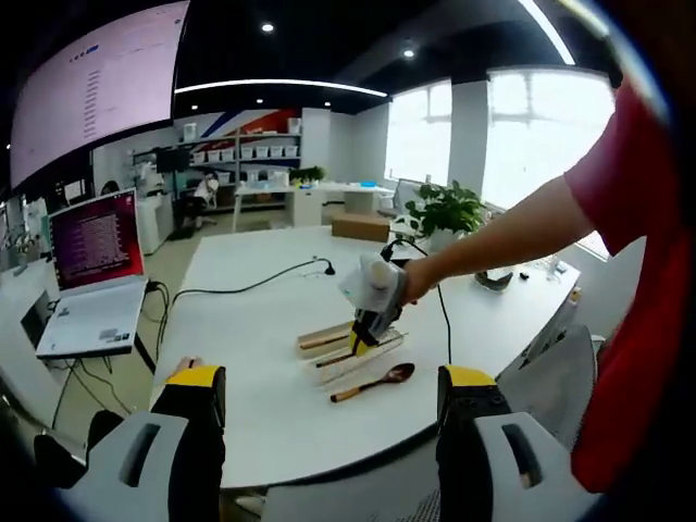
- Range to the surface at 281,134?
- 495.3 cm.
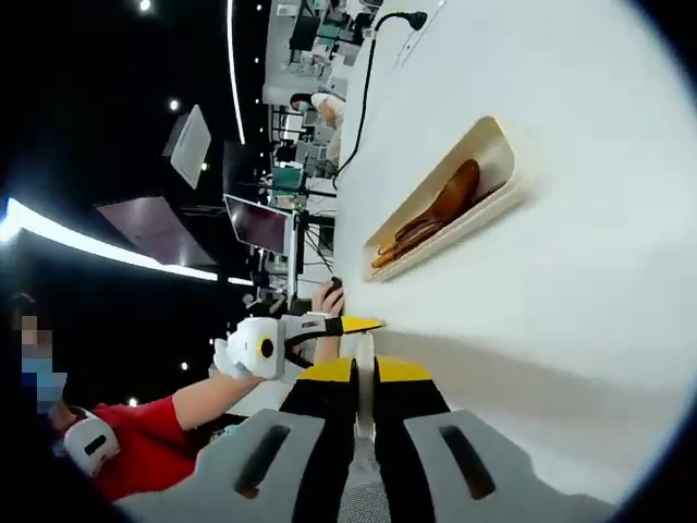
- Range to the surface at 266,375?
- 22.4 cm.
